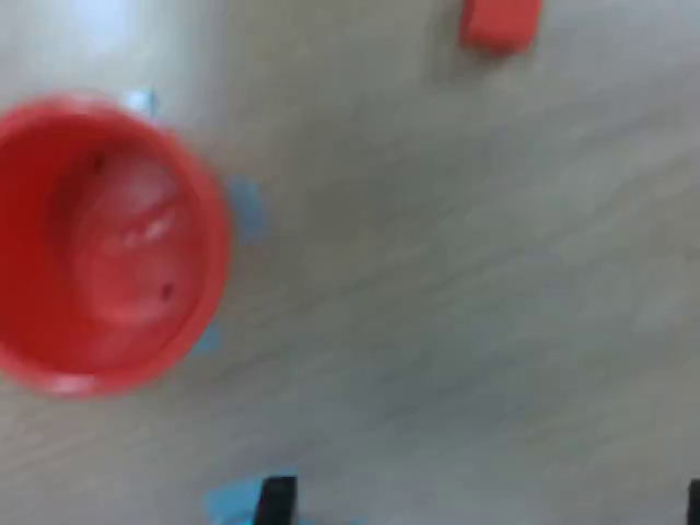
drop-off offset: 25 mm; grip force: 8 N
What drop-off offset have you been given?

The drop-off offset is 25 mm.

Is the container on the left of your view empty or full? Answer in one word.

Empty

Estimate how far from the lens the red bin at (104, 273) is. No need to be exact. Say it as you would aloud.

twenty-nine centimetres

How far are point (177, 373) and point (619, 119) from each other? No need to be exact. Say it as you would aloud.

twenty-three centimetres

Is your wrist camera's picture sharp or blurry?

The picture is blurry, with soft edges throughout.

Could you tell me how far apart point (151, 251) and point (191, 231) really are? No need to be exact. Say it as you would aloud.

two centimetres

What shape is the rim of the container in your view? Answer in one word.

Round

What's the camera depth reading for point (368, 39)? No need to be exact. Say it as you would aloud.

twenty-eight centimetres

